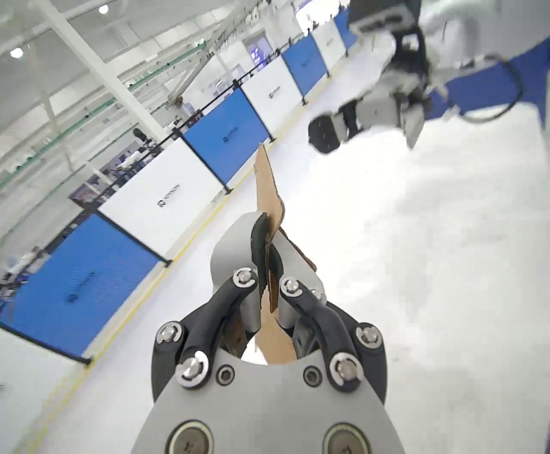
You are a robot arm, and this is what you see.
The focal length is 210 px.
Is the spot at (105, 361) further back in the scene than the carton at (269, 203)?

Yes

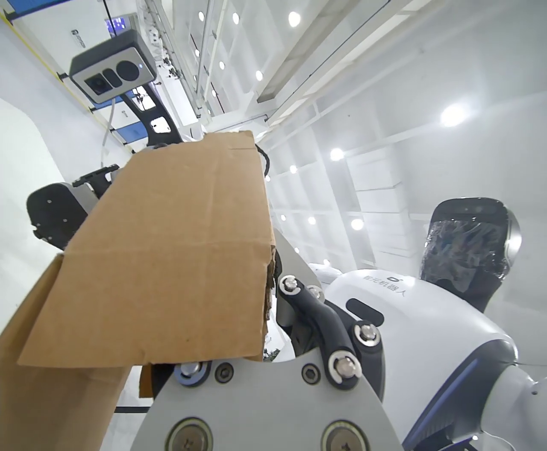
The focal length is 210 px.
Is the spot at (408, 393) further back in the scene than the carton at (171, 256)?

Yes

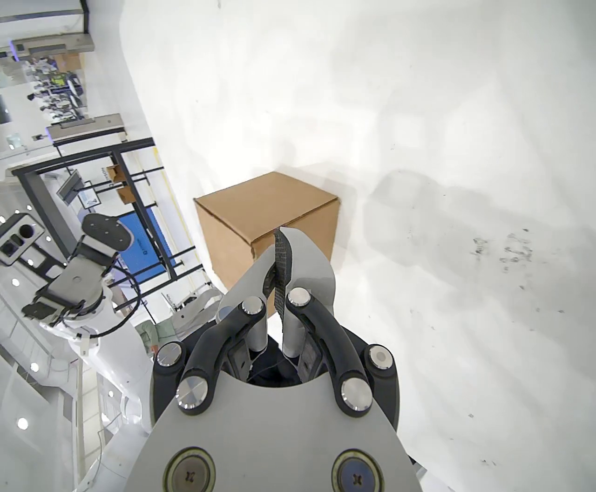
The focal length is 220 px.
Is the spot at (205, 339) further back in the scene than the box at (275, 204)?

No

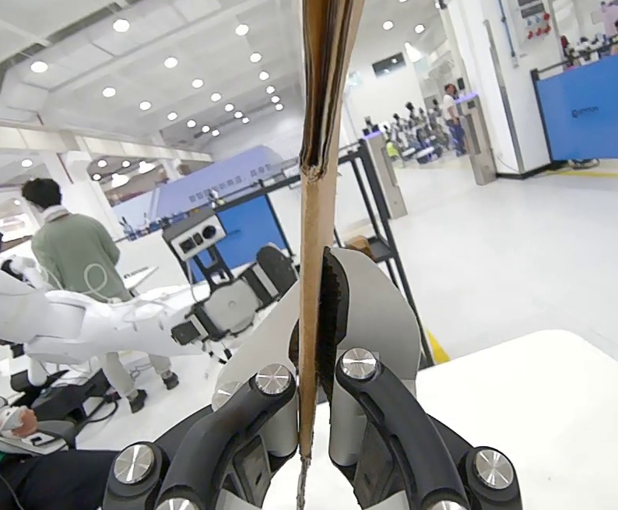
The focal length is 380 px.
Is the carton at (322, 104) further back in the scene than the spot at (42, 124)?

No

